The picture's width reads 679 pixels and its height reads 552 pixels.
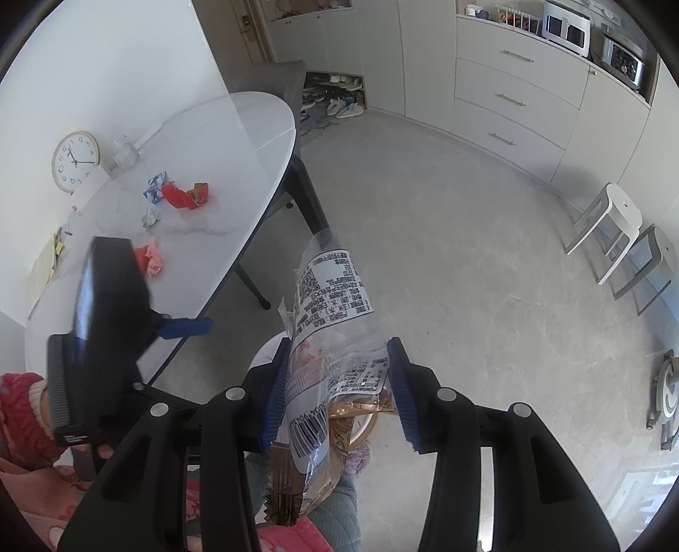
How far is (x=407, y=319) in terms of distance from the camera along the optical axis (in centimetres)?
100.9

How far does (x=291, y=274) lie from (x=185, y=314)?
89.7cm

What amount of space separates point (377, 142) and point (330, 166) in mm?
405

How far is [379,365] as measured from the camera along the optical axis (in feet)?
0.340

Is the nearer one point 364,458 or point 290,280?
point 364,458

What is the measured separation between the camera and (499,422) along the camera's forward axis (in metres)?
0.064

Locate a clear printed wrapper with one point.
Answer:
[327,340]

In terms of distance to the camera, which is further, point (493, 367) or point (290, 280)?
point (290, 280)

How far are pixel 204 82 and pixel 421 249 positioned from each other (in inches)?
50.44

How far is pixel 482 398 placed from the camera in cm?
80.0

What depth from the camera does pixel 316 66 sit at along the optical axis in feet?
6.075

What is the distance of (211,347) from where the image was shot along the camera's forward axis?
105.9cm

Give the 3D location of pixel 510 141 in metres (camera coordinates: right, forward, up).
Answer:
(1.087, 1.219, 0.875)

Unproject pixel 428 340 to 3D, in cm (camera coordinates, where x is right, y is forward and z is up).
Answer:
(34.5, 95.2, -23.4)

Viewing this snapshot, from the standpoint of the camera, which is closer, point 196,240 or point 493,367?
point 196,240

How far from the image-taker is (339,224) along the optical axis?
1302 millimetres

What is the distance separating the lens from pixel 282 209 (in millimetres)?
1420

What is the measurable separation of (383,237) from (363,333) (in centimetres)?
114.6
